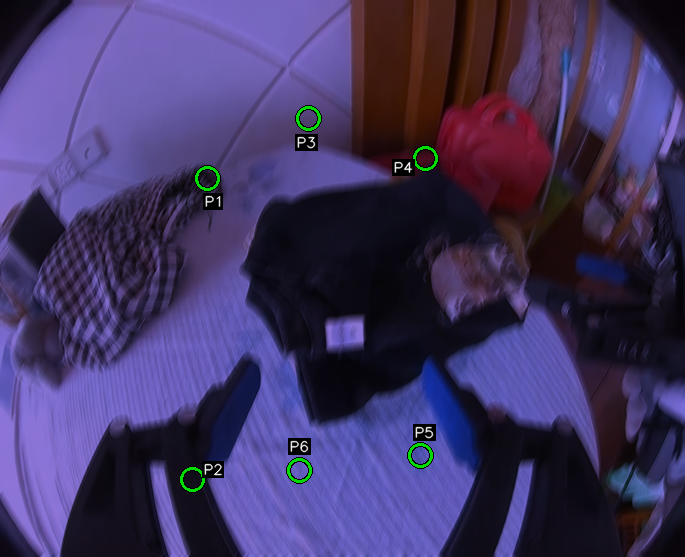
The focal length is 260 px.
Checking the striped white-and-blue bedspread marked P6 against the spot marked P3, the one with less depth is the striped white-and-blue bedspread marked P6.
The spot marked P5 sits 7 in from the camera.
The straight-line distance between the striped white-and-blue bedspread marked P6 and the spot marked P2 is 6 in.
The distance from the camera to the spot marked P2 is 2 in.
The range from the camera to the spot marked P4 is 19 in.
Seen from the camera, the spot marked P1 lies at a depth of 13 in.
